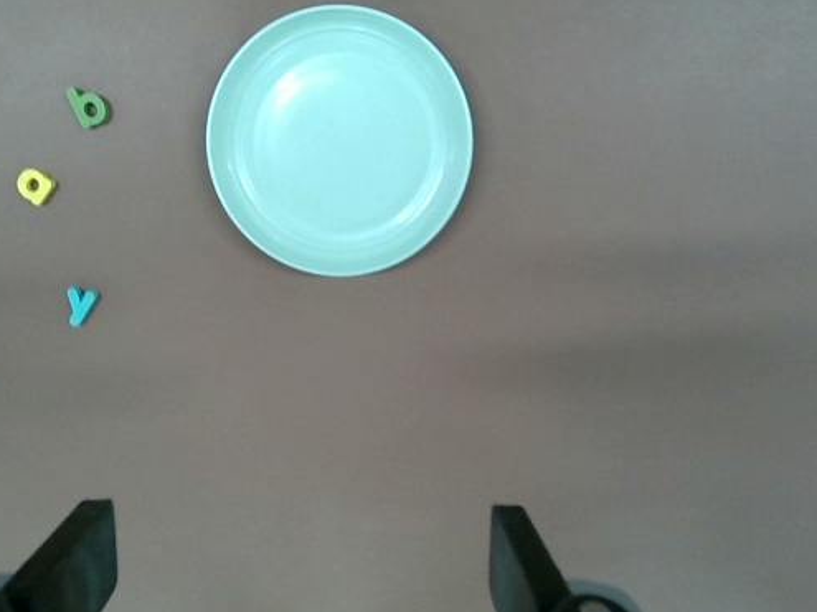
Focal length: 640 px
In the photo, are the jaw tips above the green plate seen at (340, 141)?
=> No.
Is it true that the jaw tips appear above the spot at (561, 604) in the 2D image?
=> Yes.
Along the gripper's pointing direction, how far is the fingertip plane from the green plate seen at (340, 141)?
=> 34.7 centimetres.
